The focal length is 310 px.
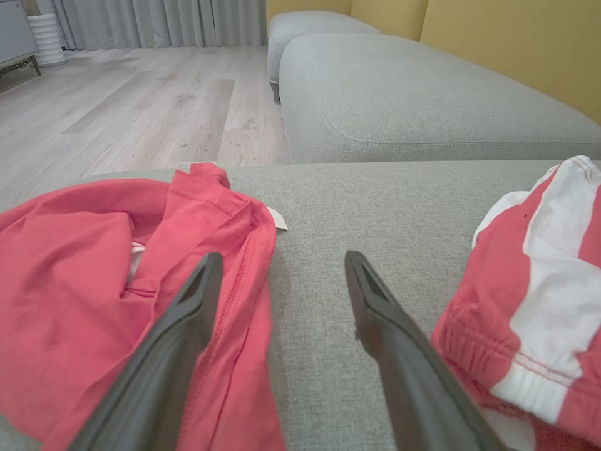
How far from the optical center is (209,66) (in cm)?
241.4

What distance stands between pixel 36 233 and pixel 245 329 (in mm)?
136

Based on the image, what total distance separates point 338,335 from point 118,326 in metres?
0.108

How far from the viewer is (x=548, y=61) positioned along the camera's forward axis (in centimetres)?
75.9

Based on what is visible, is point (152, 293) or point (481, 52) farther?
point (481, 52)

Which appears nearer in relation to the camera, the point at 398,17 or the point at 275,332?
the point at 275,332

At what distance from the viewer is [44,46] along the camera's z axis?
2.297 m

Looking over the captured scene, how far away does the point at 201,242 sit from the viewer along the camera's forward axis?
0.175m

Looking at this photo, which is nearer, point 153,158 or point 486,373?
point 486,373

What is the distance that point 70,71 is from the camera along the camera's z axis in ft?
7.499

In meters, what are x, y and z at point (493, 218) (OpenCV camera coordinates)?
(0.142, -0.005, 0.232)

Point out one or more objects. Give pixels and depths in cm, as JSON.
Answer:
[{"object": "yellow wall", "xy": [541, 56], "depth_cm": 77.6}]

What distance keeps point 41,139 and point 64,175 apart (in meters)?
0.428

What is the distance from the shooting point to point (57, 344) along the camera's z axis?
4.77 inches

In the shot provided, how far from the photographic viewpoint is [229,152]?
1.204 m

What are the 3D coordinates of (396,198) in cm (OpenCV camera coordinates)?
(8.6, -2.4, 27.9)

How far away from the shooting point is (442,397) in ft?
0.192

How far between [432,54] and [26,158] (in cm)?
152.6
